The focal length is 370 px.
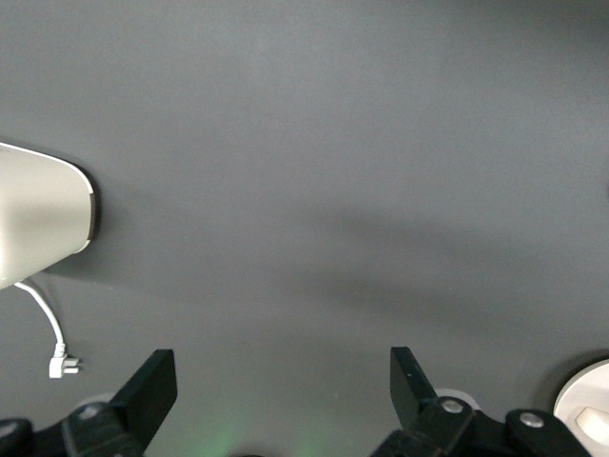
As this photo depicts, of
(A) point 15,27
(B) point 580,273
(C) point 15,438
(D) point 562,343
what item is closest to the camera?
(C) point 15,438

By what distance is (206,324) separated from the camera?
57.0 centimetres

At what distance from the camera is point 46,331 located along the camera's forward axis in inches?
23.37

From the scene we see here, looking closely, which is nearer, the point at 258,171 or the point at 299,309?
the point at 258,171

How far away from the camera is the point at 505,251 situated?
1.651 ft

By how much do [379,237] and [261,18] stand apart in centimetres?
31.1

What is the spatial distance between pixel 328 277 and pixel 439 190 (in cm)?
19.2

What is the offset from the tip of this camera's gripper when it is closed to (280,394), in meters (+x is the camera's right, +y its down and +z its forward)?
(-0.034, 0.204, 0.440)

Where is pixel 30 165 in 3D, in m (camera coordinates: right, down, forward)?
(-0.335, -0.082, 0.443)

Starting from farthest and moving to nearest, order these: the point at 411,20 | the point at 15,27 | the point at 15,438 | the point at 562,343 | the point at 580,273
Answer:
the point at 562,343 > the point at 580,273 > the point at 15,27 > the point at 411,20 > the point at 15,438

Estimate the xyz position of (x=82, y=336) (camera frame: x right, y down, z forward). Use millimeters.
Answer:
(-365, 168, 592)

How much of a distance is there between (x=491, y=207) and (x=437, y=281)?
0.125 metres

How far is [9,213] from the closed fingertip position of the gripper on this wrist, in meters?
0.362

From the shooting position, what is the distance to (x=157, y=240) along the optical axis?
531mm

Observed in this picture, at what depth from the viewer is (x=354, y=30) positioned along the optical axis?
16.95 inches

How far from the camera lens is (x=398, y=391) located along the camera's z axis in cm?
13.8

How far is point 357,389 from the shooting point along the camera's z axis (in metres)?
0.591

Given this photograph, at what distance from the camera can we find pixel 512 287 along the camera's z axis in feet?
1.703

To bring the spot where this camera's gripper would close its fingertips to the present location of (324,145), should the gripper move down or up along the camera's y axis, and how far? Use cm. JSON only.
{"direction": "up", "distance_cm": 17.4}

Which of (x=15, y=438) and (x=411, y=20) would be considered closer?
(x=15, y=438)

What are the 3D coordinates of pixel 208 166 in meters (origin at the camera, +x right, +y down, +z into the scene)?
(-0.132, -0.089, 0.492)

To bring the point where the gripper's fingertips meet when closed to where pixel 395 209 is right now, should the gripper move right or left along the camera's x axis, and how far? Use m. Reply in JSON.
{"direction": "right", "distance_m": 0.128}

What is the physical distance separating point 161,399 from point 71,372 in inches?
23.69

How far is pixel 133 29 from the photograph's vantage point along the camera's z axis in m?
0.445

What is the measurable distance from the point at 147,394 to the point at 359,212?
40.4 cm

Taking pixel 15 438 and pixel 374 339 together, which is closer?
pixel 15 438

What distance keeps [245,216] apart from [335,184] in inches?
5.15
